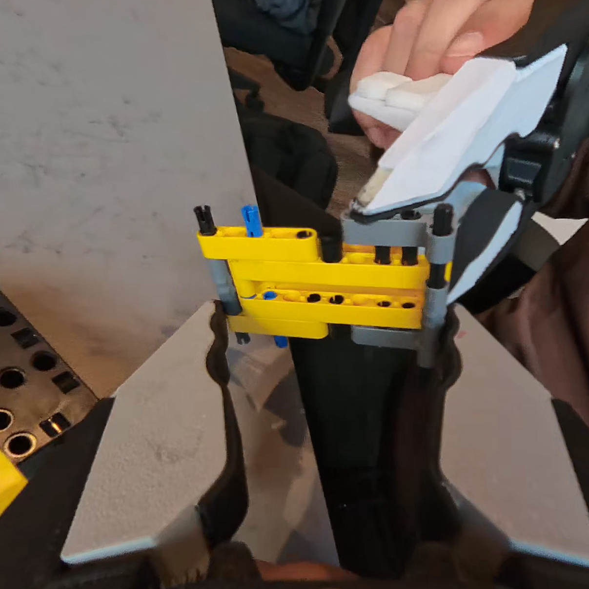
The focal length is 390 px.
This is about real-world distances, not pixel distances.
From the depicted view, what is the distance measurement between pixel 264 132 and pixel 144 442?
28.30 inches

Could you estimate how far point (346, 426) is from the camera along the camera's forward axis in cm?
30.3

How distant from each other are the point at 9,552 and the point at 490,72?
6.02 inches

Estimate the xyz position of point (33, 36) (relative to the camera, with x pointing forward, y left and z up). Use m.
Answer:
(0.217, 0.120, 0.119)

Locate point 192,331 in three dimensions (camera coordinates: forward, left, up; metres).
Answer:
(0.115, 0.028, -0.011)

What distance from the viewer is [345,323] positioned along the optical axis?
0.448 ft

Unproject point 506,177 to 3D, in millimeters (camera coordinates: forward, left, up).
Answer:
(178, -98, 52)

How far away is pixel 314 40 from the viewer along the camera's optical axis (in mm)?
907

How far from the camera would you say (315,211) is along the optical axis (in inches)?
14.35

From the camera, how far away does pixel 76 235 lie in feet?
0.553

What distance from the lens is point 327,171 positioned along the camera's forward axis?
0.808 m

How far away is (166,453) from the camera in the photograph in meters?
0.076

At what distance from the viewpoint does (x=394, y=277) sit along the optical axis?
116mm

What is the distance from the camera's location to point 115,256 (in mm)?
172
